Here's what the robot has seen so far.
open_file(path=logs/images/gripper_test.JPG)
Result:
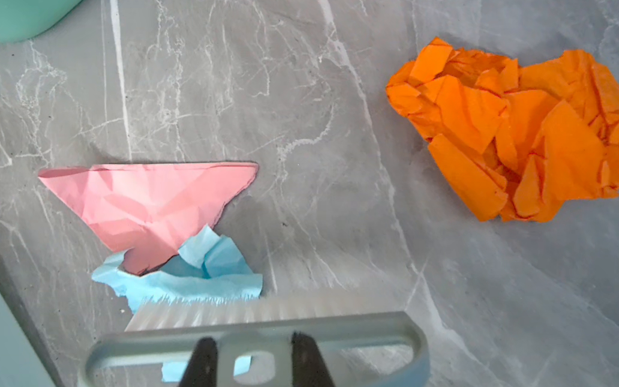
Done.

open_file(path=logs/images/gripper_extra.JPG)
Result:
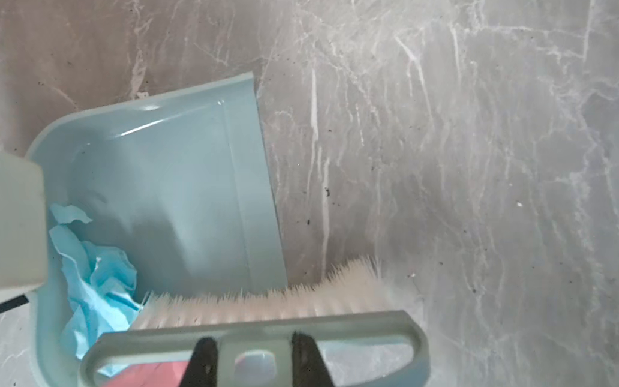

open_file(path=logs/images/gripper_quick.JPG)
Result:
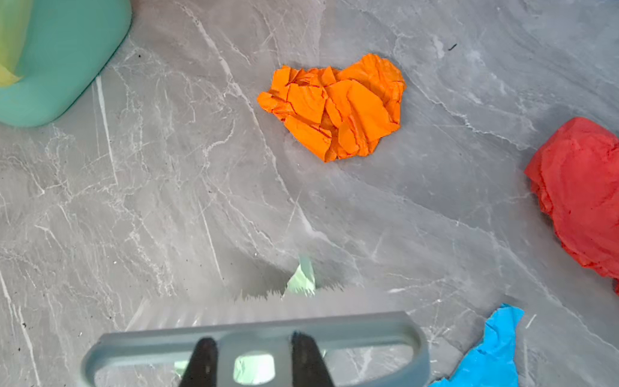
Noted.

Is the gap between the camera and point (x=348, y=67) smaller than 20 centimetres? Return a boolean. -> false
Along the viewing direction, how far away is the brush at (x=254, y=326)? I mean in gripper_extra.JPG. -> about 10.0 centimetres
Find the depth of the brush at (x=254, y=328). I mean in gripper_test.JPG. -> about 9.9 centimetres
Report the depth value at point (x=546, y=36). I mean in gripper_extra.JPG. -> about 18.5 centimetres
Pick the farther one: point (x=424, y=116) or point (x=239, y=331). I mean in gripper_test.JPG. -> point (x=424, y=116)
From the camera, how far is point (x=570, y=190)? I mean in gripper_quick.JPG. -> about 31.8 centimetres
